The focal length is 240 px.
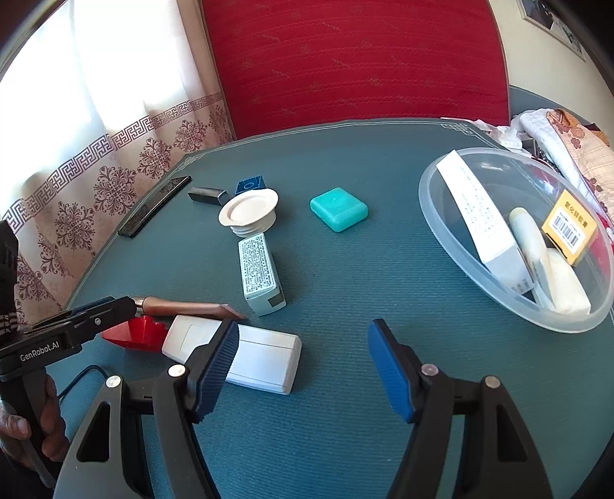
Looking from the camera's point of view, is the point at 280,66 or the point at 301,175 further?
the point at 280,66

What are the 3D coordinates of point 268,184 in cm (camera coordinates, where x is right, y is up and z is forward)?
(-4.7, 10.8, 31.1)

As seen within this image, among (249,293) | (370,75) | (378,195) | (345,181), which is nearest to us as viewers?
(249,293)

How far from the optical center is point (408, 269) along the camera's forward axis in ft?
0.54

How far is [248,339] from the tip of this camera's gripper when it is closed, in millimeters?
37

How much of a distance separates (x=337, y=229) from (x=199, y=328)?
0.14m

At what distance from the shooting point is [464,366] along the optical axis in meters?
0.10

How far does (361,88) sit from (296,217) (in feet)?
3.69

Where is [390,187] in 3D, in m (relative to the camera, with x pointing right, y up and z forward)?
(0.099, 0.084, 0.245)

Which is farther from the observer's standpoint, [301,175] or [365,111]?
[365,111]

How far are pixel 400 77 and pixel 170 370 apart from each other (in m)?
1.38

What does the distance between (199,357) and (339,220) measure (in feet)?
0.52

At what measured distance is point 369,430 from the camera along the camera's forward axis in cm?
9.8

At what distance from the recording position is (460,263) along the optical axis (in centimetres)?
12.0

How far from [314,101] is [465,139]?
3.070 feet

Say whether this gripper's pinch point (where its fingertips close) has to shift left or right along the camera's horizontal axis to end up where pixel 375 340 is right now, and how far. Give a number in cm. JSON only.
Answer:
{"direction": "right", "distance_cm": 3.3}

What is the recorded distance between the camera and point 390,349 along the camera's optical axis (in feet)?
0.28

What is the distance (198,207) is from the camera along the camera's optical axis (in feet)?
1.02

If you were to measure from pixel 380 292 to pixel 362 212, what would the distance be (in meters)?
0.08

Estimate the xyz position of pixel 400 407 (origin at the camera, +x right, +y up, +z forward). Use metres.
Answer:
(0.034, -0.050, 0.065)

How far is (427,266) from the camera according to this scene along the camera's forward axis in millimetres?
163

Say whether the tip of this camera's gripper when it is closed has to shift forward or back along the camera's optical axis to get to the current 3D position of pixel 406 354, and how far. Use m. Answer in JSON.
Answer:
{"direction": "back", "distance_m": 0.049}

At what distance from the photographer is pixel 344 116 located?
103.9 cm

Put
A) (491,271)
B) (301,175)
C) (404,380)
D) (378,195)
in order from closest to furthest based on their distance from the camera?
(404,380)
(491,271)
(378,195)
(301,175)

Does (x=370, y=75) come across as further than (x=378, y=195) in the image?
Yes

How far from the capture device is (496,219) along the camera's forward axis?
0.10 metres

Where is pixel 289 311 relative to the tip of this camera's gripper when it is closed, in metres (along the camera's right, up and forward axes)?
(-0.010, 0.002, 0.036)
